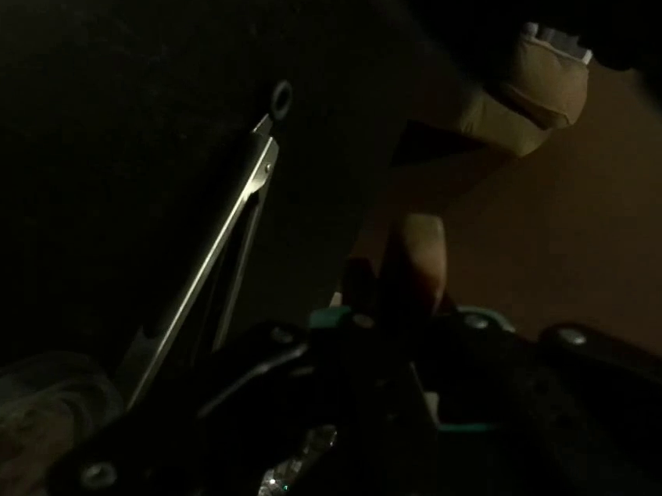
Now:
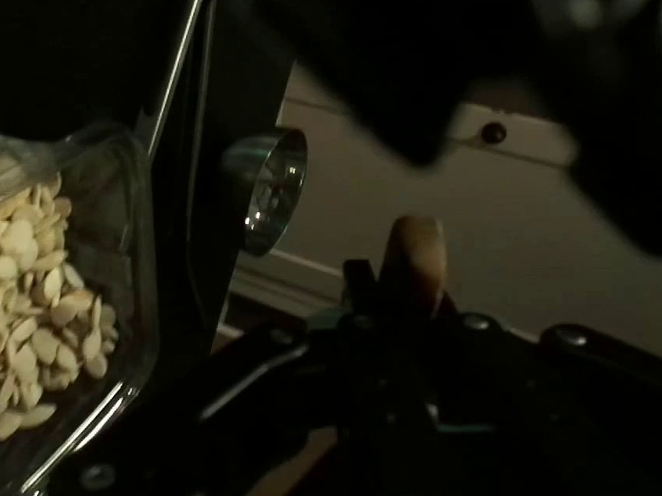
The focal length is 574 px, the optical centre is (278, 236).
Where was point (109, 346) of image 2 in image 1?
out of view
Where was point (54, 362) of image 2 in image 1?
out of view
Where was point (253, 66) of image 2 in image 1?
[291, 290]
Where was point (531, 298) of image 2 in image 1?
out of view
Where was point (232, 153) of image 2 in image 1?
hidden
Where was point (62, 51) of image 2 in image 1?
[42, 241]
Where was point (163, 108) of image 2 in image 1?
[169, 332]
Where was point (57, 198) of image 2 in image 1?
out of view
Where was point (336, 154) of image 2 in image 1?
hidden
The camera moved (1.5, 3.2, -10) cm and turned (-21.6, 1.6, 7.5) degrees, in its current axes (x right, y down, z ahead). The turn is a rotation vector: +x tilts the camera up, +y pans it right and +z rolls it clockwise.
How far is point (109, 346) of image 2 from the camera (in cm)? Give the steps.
Match in image 1: out of view, so can't triangulate
Depth ≈ 36.3 cm
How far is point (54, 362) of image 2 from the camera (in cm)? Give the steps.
Match in image 1: out of view, so can't triangulate
Depth ≈ 33.3 cm
